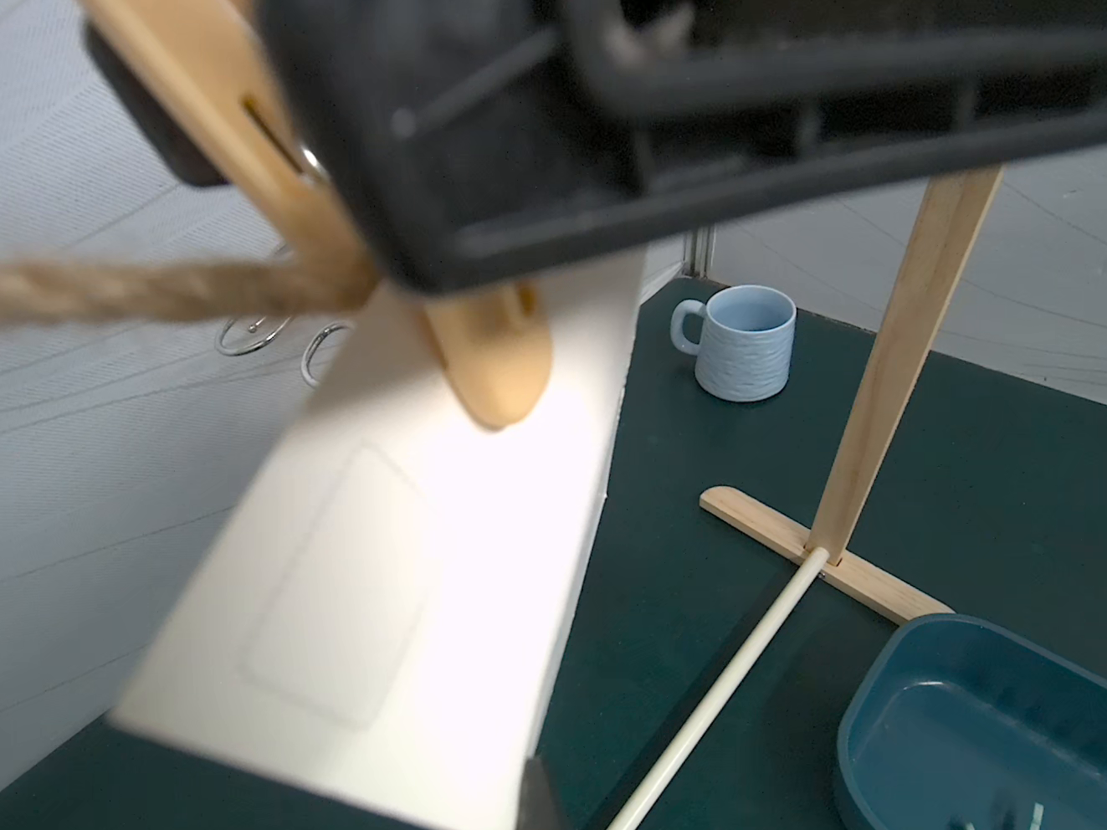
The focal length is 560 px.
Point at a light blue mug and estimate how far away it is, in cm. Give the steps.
Location: (753, 371)
Edges: (673, 343), (792, 343)
Size in pixels = 792 − 673 = 119 px
True size ≈ 13.7 cm
Depth = focal length × true size ÷ size in pixels = 560 × 13.7 ÷ 119 = 64.5 cm
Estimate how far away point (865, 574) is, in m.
0.465
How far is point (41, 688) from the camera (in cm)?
43.3
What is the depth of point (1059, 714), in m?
0.358
